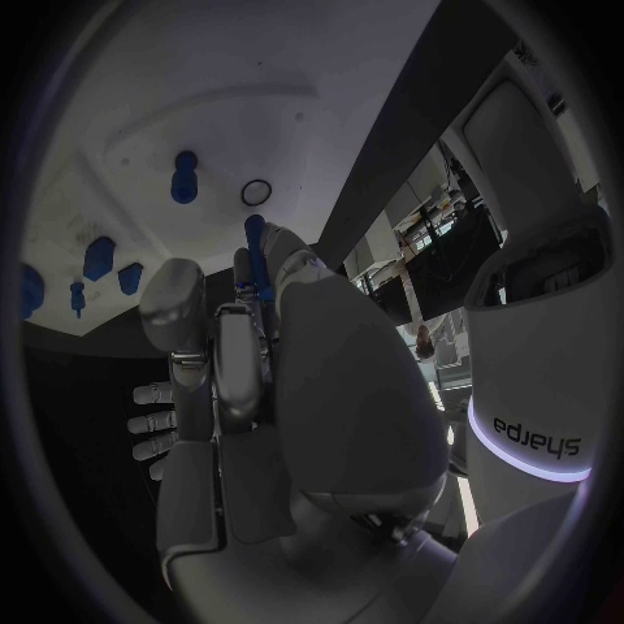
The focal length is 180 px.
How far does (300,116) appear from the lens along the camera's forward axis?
0.241ft

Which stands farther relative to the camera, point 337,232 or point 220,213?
point 337,232

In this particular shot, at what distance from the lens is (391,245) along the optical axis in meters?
1.441

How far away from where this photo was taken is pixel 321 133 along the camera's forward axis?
0.090 metres

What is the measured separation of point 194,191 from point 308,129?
71 mm

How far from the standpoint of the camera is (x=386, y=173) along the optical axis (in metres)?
0.150

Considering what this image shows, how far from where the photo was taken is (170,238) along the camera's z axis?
0.109m

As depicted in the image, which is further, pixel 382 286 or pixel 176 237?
pixel 382 286

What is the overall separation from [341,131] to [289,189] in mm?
53

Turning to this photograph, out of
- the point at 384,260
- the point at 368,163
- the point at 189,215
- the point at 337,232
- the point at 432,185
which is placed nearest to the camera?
the point at 189,215

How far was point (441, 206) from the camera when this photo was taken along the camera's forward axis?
0.652m

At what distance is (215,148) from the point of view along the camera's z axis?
0.070m

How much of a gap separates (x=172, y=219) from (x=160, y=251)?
0.037 meters

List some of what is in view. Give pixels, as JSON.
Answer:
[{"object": "blue peg", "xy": [256, 248]}]

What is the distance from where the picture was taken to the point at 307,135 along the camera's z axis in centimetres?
8.7

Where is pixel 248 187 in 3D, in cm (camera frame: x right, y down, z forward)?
(-4.0, -6.8, 10.5)

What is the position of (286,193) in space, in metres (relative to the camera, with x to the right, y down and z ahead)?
(-0.017, -0.076, 0.127)

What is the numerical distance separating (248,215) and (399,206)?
3.410 ft
